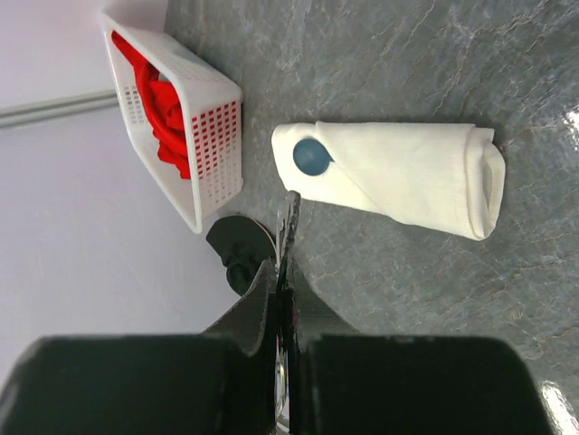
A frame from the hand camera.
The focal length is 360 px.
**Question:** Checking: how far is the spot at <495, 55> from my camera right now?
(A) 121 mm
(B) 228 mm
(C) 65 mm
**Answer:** (B)

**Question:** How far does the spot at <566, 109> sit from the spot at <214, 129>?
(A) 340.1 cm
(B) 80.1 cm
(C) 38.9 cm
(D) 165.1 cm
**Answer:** (C)

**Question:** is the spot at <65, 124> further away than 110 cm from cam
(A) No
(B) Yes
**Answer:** (A)

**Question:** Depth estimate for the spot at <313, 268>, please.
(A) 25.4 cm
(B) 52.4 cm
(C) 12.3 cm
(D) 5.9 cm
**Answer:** (B)

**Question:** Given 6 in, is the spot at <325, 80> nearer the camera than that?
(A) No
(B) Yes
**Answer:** (A)

